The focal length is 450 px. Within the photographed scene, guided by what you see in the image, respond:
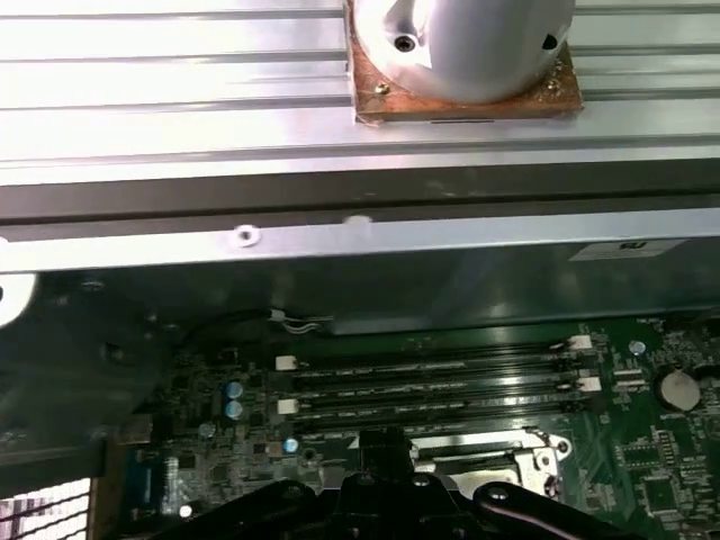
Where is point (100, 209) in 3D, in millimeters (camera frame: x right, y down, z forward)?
(-52, -13, 90)

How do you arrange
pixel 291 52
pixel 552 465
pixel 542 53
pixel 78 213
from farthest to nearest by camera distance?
pixel 291 52, pixel 542 53, pixel 552 465, pixel 78 213

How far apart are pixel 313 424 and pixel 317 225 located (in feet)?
0.502

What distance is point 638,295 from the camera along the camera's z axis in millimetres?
199

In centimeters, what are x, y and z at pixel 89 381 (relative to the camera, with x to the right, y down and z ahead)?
(-8.1, 3.2, 13.4)

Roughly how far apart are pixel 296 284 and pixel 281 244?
6.8 cm

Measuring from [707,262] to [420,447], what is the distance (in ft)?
0.469

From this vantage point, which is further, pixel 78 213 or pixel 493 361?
pixel 493 361

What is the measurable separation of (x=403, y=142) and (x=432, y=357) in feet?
0.478

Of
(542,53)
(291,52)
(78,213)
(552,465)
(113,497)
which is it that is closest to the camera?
(78,213)

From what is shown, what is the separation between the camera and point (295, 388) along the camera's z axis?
0.212m

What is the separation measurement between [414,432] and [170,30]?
31.5cm

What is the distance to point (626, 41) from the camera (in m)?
0.331

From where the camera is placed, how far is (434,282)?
0.162 meters

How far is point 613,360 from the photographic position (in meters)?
0.237

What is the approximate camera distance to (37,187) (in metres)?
0.091

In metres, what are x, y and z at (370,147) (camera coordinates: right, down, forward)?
(0.009, -0.083, 0.294)

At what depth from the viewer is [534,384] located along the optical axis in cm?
22.9

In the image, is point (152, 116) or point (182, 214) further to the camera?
point (152, 116)

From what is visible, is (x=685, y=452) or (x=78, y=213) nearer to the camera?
(x=78, y=213)

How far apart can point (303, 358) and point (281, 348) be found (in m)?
0.012

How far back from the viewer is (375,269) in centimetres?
14.5

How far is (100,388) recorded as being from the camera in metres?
0.141
